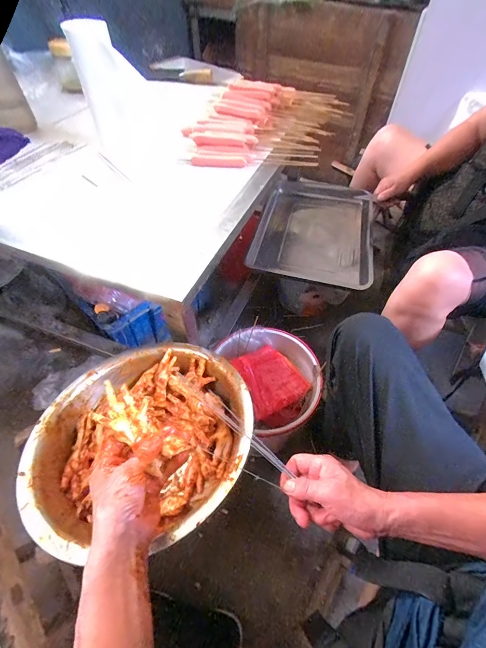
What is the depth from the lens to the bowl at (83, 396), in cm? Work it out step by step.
Opposite edges: (19, 457), (248, 457)
True size parallel to the image plane ≈ 35.1 cm
Apparent size = 248 − 19 = 229 px
Focal length ≈ 310 px
Distance from the camera = focal length × true size ÷ apparent size = 310 × 35.1 ÷ 229 = 47.5 cm
